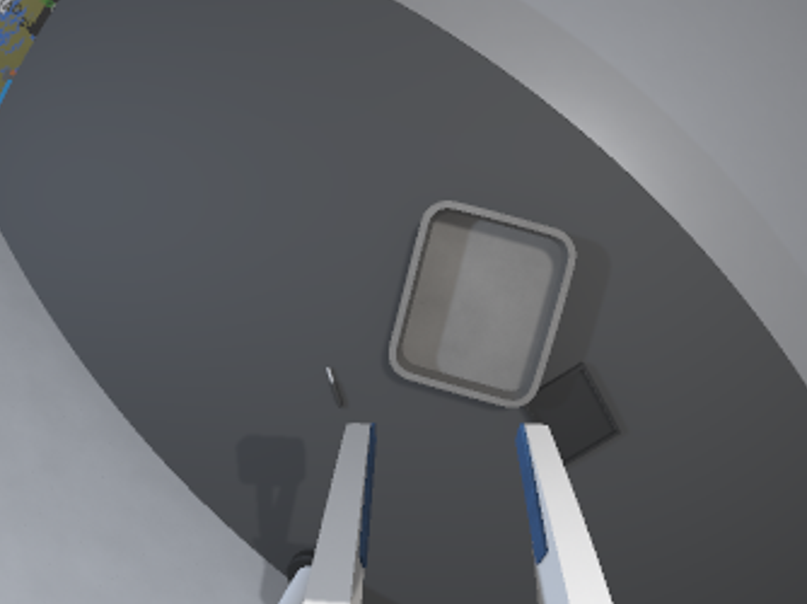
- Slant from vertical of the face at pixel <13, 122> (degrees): 90 deg
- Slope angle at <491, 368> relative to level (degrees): 0 deg
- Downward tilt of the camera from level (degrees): 79 deg
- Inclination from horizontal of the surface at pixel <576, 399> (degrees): 0 deg
